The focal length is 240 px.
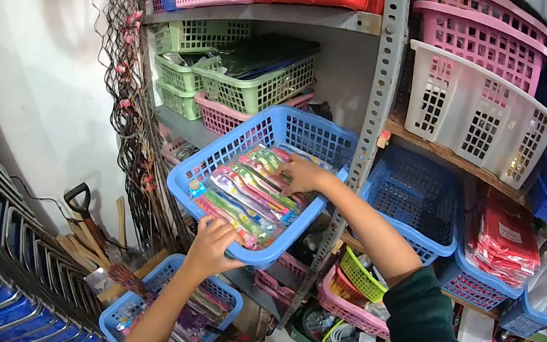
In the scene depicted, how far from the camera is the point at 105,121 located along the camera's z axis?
839 mm

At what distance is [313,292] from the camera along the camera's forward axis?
0.876 metres

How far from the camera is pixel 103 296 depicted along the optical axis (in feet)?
2.867

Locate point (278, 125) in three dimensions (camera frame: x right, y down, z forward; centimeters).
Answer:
(1.7, -13.6, 70.8)

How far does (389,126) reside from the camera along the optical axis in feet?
1.365

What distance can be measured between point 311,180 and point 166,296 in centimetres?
34.5

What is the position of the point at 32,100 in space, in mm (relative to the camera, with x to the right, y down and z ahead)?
(-966, -256, 547)

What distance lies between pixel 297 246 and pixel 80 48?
118.5 centimetres

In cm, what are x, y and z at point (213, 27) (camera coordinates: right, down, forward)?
(-21.7, -54.1, 75.4)

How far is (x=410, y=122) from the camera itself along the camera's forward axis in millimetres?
382

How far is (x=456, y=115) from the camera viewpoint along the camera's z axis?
1.020 ft

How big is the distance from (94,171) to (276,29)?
108.8 cm

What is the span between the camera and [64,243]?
0.737 meters

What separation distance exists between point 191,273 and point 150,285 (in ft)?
1.506

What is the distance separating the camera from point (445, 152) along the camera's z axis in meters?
0.360

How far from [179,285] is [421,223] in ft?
2.383

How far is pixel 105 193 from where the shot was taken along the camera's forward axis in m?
1.024

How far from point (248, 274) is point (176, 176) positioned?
1.049m
